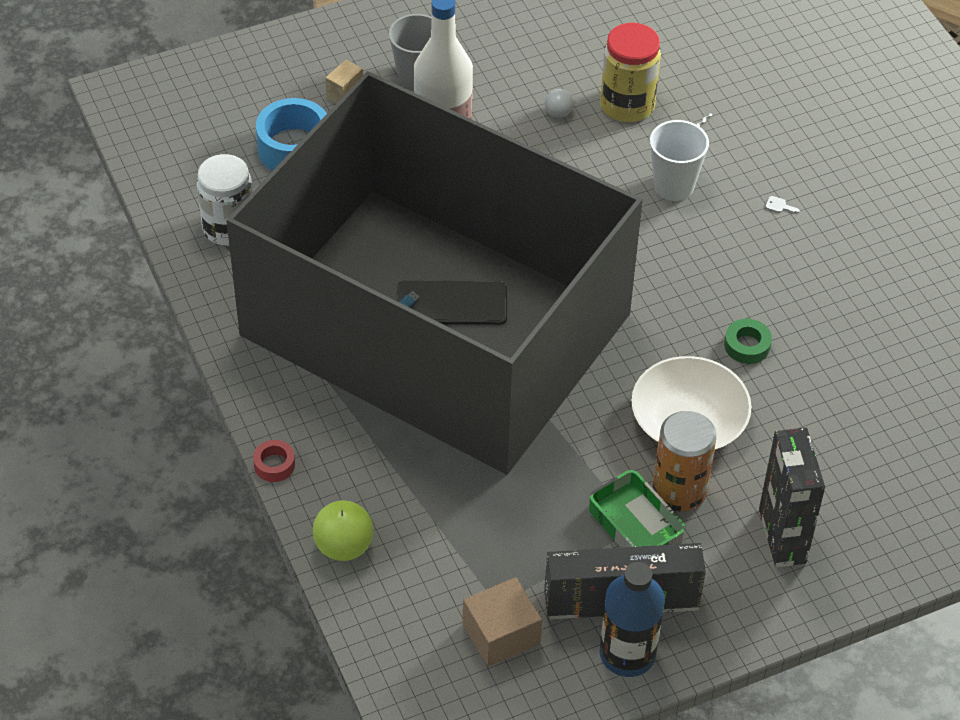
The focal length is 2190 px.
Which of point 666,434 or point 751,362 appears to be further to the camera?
point 751,362

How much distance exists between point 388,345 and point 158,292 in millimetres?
1317

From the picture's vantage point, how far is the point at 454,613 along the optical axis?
8.299 feet

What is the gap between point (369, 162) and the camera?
9.444ft

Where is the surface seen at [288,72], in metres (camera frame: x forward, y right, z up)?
(3.070, -0.269, 0.404)

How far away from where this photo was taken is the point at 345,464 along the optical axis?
2.657 meters

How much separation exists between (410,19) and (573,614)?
940 millimetres

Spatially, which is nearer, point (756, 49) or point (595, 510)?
point (595, 510)

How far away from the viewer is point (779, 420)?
2.708 m

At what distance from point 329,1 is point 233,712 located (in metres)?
1.195

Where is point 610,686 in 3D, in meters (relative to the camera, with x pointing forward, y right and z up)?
(2.473, 0.148, -0.369)

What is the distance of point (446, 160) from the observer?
2.790m

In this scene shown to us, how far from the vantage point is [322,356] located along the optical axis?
269.9cm

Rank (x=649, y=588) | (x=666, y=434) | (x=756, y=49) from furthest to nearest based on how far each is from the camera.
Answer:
(x=756, y=49) > (x=666, y=434) > (x=649, y=588)

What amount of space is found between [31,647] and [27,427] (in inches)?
16.76

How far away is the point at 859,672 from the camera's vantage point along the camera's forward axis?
11.092ft

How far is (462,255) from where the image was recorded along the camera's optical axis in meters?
2.862
